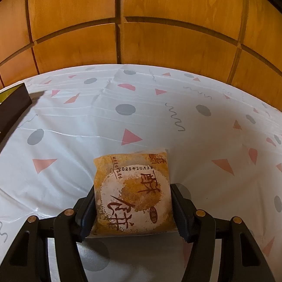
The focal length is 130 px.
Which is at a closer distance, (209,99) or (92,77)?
(209,99)

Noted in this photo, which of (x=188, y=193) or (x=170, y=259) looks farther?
(x=188, y=193)

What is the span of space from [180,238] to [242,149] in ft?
0.54

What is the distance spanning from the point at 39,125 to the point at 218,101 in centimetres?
35.0

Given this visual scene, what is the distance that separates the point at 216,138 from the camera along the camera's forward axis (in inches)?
6.94

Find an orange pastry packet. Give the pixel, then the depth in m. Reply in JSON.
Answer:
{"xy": [133, 193], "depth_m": 0.090}

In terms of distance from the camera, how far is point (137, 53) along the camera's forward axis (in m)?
0.36

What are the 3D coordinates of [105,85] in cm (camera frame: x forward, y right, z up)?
(25.2, -7.2, 11.5)

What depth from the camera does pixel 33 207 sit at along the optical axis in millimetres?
90

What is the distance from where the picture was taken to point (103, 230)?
7.6cm

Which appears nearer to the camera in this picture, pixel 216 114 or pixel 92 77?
pixel 216 114

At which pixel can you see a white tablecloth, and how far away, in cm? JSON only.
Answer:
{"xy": [83, 121], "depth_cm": 17.6}

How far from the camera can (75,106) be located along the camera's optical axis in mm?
201

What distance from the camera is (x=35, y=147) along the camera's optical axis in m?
0.14

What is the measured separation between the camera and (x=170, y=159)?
0.479 feet

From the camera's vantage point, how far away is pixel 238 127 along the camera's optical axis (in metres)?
0.20

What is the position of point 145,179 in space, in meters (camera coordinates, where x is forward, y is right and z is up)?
(0.099, 0.004, -0.029)

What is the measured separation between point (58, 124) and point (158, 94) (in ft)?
0.59

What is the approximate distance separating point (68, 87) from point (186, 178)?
0.954ft
